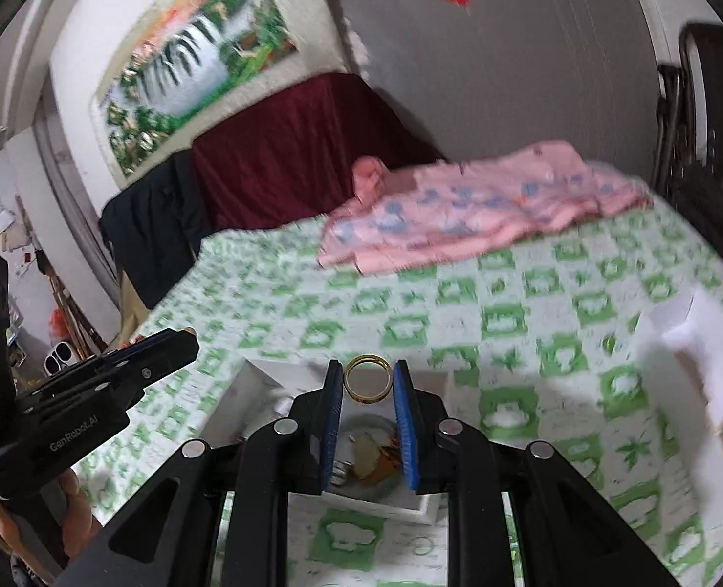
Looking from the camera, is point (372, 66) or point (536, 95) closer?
point (536, 95)

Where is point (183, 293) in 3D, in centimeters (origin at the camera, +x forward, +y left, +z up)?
(55.0, 37.4, 0.1)

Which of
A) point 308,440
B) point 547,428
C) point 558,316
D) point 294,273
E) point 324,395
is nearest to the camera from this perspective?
point 308,440

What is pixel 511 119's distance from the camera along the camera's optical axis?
537 mm

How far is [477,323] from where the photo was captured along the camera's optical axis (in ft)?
0.85

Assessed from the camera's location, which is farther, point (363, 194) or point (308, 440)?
point (363, 194)

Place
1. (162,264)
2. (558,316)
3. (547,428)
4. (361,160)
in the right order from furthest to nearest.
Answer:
(162,264)
(361,160)
(558,316)
(547,428)

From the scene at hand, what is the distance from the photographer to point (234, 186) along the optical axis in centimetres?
62.1

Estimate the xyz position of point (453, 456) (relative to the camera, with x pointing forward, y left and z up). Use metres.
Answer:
(0.069, -0.024, -0.043)

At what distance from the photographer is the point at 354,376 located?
5.12 inches

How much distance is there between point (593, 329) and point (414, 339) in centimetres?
16.8

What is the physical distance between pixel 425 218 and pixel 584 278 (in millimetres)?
240

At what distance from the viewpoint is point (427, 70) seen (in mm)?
528

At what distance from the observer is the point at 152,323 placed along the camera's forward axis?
1.608 feet

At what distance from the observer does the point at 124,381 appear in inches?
4.00

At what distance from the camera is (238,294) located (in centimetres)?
45.6

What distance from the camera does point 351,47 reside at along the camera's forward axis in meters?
0.53

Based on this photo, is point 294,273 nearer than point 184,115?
Yes

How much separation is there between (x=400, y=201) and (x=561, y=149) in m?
0.40

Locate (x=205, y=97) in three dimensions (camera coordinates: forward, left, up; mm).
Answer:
(657, 461, 577)

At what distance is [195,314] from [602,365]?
1.800 ft

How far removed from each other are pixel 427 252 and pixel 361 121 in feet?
1.12

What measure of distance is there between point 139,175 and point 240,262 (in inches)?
34.71
